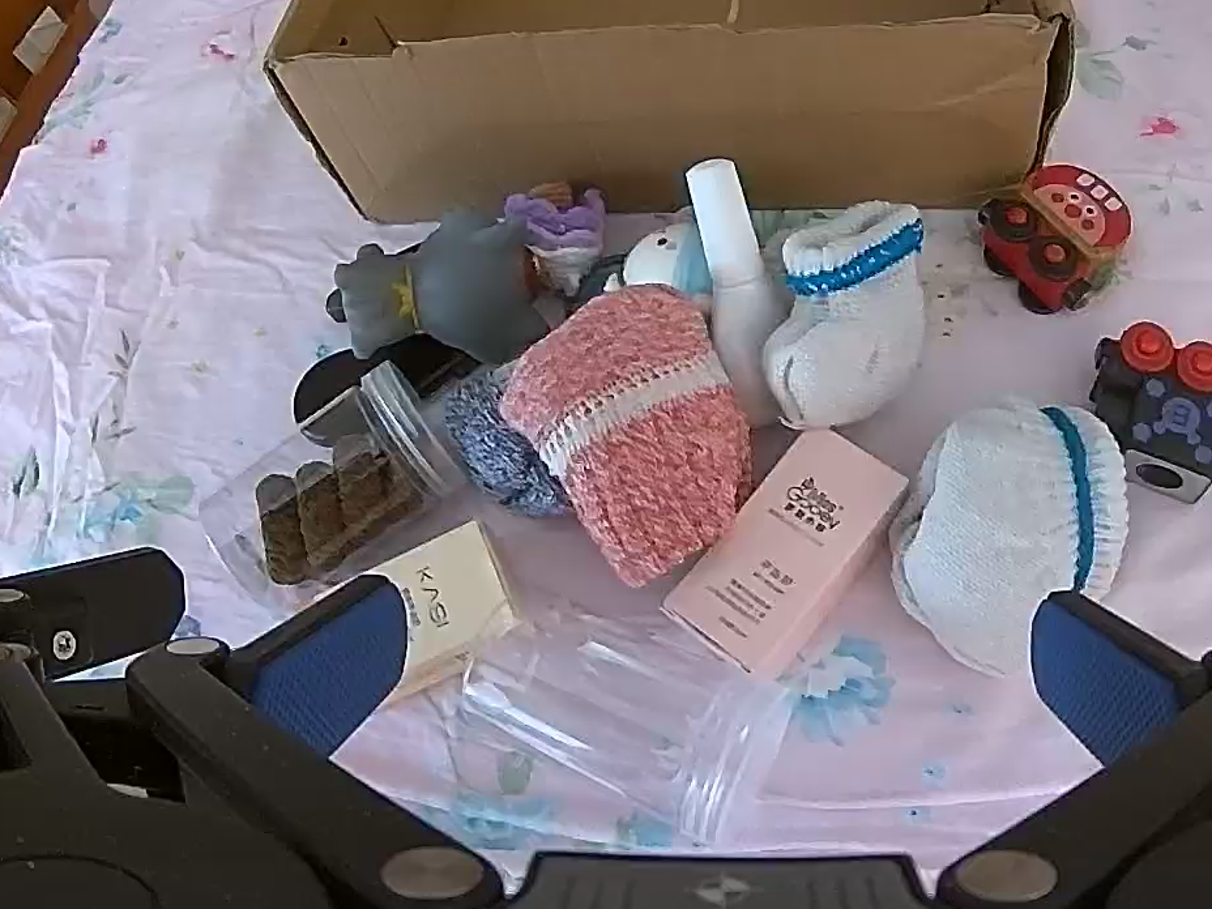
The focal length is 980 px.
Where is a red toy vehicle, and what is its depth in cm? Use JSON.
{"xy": [1057, 237], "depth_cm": 34.1}
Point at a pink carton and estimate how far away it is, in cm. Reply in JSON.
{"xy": [785, 550], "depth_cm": 29.7}
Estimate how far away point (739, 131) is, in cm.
34.7
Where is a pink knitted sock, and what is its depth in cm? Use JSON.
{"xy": [632, 432], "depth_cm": 28.9}
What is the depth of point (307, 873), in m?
0.054
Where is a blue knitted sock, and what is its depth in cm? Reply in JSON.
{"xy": [502, 446], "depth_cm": 31.1}
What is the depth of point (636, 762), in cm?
29.7
